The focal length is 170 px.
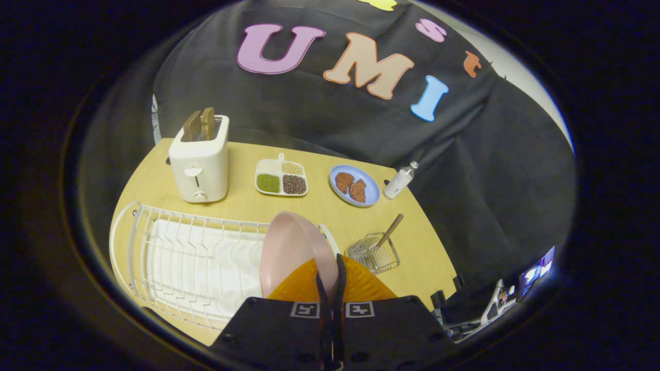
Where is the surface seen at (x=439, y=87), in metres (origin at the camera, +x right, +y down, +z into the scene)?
(0.613, -0.695, 0.632)

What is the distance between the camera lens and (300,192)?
20.06 inches

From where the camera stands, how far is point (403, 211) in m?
0.668

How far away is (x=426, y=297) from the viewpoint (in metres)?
0.384

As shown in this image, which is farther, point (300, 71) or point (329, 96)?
point (329, 96)

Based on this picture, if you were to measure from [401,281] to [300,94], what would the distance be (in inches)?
35.08

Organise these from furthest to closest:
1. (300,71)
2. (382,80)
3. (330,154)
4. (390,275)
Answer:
(330,154)
(382,80)
(300,71)
(390,275)

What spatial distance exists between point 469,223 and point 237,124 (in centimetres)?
150.5

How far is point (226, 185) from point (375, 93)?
29.92 inches

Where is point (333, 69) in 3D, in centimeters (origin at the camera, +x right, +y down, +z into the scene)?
(0.3, -59.8, 52.9)

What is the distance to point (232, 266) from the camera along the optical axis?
277 millimetres

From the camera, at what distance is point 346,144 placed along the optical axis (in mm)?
869

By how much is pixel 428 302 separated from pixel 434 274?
0.425 ft

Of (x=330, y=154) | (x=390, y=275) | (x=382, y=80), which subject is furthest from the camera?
(x=330, y=154)

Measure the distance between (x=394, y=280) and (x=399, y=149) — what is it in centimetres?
84.5

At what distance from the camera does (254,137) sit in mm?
727

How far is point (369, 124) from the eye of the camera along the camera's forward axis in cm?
79.6

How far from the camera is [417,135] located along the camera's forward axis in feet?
2.922

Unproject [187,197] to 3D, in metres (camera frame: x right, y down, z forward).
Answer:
(-0.366, 0.013, 0.309)

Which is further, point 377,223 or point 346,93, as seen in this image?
point 346,93

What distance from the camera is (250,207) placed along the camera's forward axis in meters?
0.415

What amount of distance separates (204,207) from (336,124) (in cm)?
69.4

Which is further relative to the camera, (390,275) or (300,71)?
(300,71)
